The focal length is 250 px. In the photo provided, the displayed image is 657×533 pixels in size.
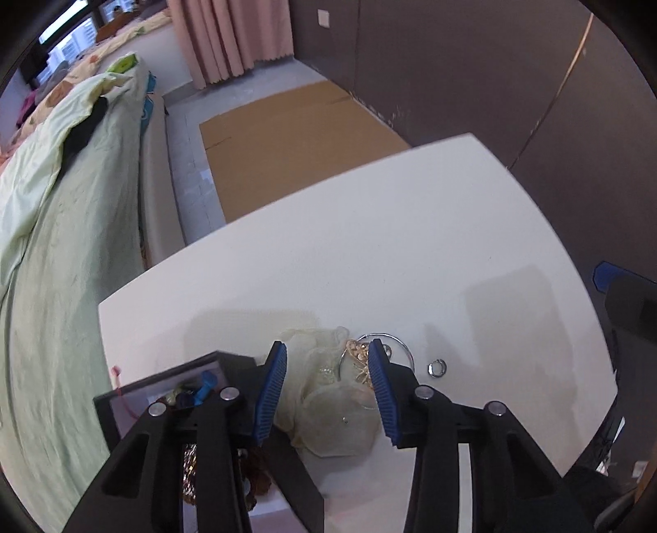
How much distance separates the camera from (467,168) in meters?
0.210

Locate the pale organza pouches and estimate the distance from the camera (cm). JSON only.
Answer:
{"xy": [333, 414], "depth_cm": 14.5}

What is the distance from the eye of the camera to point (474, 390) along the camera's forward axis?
0.147 m

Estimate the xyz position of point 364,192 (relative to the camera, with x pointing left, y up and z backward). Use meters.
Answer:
(-0.030, 0.074, -0.201)

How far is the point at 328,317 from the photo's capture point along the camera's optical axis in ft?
0.551

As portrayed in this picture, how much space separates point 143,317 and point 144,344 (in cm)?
2.3

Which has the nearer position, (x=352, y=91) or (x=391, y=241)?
(x=391, y=241)

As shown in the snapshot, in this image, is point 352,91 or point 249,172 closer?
point 249,172

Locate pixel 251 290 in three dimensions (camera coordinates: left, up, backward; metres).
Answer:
(0.055, -0.007, -0.175)

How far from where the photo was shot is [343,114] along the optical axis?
0.890 m

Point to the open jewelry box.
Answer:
(173, 394)

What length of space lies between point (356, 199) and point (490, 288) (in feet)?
0.430

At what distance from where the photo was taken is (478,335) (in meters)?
0.160

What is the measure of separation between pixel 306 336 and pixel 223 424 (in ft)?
0.339

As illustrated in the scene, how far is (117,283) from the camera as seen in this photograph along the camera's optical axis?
0.227m

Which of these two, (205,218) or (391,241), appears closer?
(391,241)

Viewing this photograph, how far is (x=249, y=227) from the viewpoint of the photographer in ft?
0.629

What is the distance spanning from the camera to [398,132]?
2.737 ft

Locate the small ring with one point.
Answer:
(436,367)

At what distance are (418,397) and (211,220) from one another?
808 millimetres
